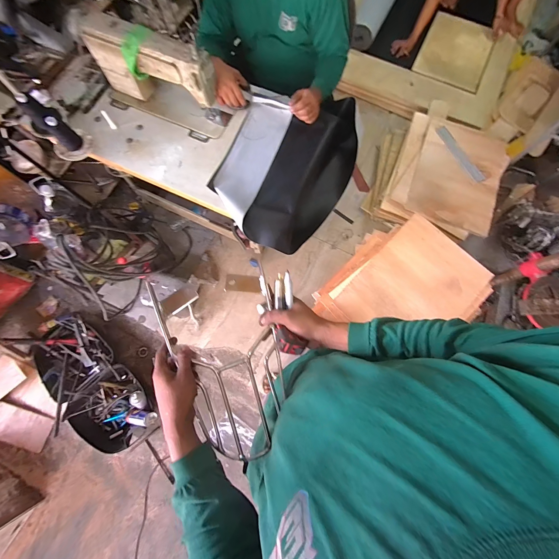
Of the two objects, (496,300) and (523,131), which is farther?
(523,131)

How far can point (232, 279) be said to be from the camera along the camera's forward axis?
580 mm

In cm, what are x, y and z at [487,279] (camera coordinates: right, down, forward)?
(96.3, 0.1, 126.0)

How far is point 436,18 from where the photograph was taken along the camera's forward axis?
6.157 ft

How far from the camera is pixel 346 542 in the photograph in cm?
19.0

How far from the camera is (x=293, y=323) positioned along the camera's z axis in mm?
497

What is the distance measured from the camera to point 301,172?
0.942 metres

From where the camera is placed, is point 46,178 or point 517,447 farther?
point 46,178

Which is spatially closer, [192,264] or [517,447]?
[517,447]

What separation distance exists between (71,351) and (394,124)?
249.9 cm

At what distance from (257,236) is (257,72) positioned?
81.0cm

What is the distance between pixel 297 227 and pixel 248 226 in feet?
0.565

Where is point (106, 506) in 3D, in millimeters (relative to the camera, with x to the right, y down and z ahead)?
(-898, 1179, 1413)

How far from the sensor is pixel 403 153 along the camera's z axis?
1603mm

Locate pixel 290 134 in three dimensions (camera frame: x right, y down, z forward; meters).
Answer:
(0.040, -0.519, 0.970)

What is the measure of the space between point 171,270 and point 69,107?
85.7 centimetres

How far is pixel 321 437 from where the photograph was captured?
28.2 centimetres

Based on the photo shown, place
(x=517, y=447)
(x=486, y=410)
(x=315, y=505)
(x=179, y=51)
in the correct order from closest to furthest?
(x=517, y=447)
(x=486, y=410)
(x=315, y=505)
(x=179, y=51)

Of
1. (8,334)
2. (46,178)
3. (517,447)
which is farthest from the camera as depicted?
(8,334)

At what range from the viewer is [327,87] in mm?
1023

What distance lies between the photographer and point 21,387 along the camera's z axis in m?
1.536

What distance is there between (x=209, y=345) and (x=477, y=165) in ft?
6.025

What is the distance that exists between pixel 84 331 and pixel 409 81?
2.579 meters
